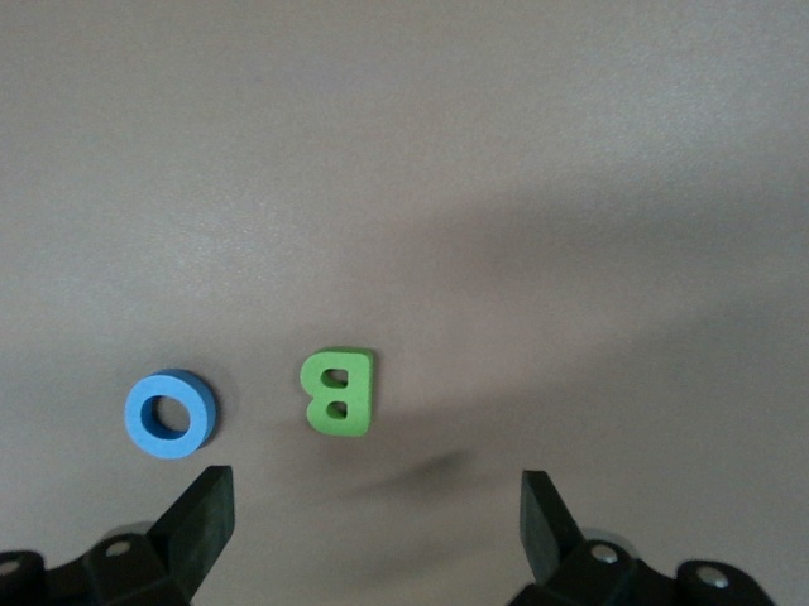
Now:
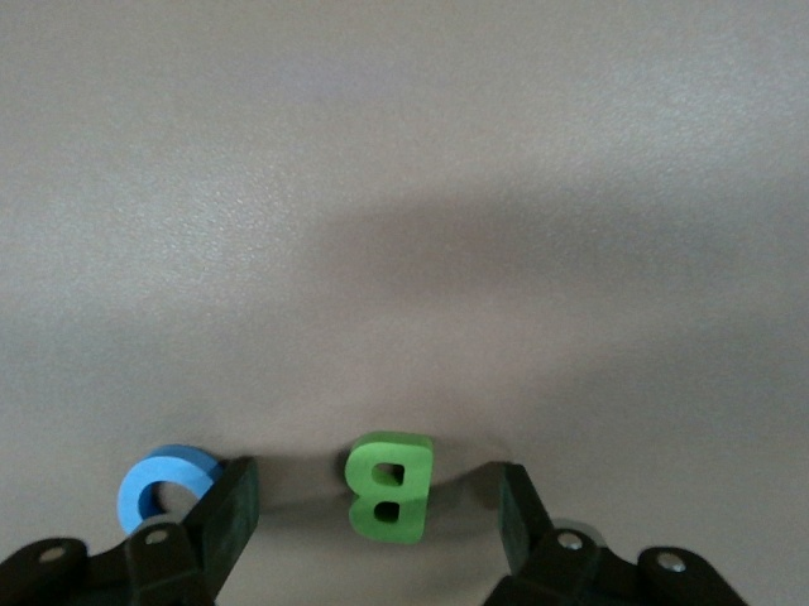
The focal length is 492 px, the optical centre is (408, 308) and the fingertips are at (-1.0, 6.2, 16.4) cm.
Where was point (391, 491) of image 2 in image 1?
[339, 392]
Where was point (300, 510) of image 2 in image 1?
[265, 412]
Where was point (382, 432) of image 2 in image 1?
[331, 347]
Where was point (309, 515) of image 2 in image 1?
[276, 419]
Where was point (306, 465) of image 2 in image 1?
[270, 375]
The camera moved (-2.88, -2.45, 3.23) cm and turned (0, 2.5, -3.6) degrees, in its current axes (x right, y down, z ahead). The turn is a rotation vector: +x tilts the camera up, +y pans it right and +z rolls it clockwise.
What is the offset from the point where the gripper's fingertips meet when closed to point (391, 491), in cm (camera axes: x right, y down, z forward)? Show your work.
In image 1: (339, 392)
Lens distortion: small
Without the rotation = (339, 392) rotated by (0, -2.5, 3.6) degrees = (312, 387)
Shift in y = 387 - 491 = -104 px
Pixels from centre = 387 - 308 = 79 px
Depth = (focal length * move down - pixels from centre * move ahead) / shift = (492 * (-2.45) - 79 * 3.23) / (-104) = (-1205.4 - 255.17) / (-104) = -1460.57 / (-104) = 14.0 cm
Right of the camera = (x - centre x) * depth / focal length = (391 - 408) * 14.0 / 492 = -0.5 cm
Down from the camera = (y - centre y) * depth / focal length = (491 - 308) * 14.0 / 492 = 5.2 cm
Offset = (right, down, depth) - fingertips = (-0.5, 5.2, 14.0) - (-1.0, 6.2, 16.4) = (0.5, -1.0, -2.4) cm
Is that point where the fingertips would close? maybe
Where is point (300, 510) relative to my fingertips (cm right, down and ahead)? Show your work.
In image 1: (265, 412)
Lens distortion: small
Without the rotation = (265, 412) rotated by (0, -2.5, 3.6) degrees = (235, 403)
Shift in y = 403 - 510 = -107 px
Pixels from centre = 403 - 308 = 95 px
Depth = (focal length * move down - pixels from centre * move ahead) / shift = (492 * (-2.45) - 95 * 3.23) / (-107) = (-1205.4 - 306.85) / (-107) = -1512.25 / (-107) = 14.1 cm
Right of the camera = (x - centre x) * depth / focal length = (300 - 408) * 14.1 / 492 = -3.1 cm
Down from the camera = (y - centre y) * depth / focal length = (510 - 308) * 14.1 / 492 = 5.8 cm
Offset = (right, down, depth) - fingertips = (-3.1, 5.8, 14.1) - (-1.0, 6.2, 16.4) = (-2.1, -0.4, -2.3) cm
Is that point where the fingertips would close? maybe
